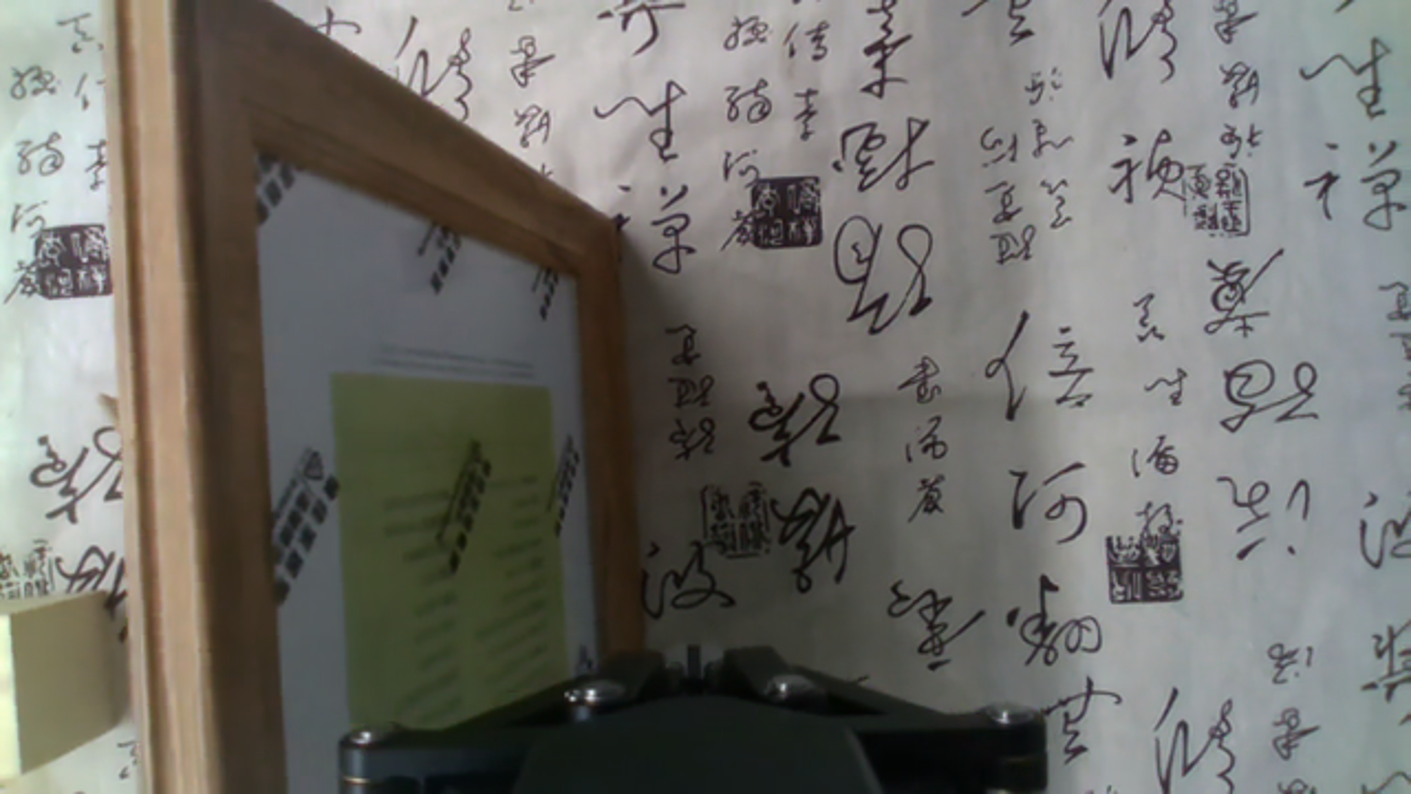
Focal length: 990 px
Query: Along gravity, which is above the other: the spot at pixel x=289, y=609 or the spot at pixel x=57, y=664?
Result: spot at pixel x=289, y=609
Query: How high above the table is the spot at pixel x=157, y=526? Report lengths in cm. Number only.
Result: 25.0
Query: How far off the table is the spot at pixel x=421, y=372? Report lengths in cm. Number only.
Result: 15.2
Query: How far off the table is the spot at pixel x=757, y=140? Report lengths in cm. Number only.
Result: 0.0
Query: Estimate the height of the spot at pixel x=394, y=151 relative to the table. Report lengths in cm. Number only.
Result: 17.2
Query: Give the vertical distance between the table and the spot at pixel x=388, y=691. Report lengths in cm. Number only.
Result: 17.9
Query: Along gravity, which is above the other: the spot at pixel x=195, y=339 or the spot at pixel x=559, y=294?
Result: spot at pixel x=195, y=339
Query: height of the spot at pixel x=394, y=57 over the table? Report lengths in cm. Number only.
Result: 0.0
